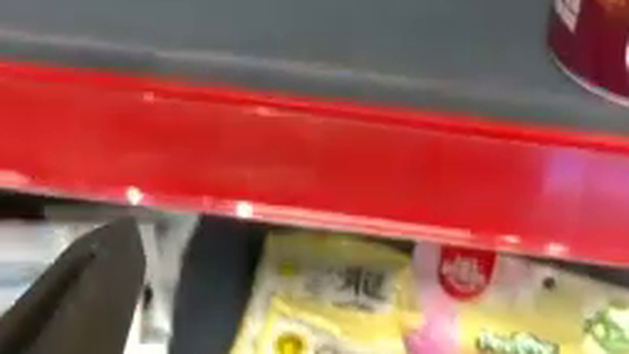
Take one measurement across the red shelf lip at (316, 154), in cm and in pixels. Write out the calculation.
True size ≈ 3.9 cm
Opposite edges: (308, 223), (324, 100)
Size in pixels = √((324 − 308)² + (223 − 100)²) = 124 px
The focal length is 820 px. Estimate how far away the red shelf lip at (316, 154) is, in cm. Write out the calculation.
Depth = focal length × true size / size in pixels = 820 × 3.9 / 124 = 25.8 cm
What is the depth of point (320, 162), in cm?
25.0
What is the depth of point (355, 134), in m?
0.245
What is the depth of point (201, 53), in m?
0.246
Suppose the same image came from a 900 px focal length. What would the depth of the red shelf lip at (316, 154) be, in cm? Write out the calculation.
Depth = focal length × true size / size in pixels = 900 × 3.9 / 124 = 28.3 cm
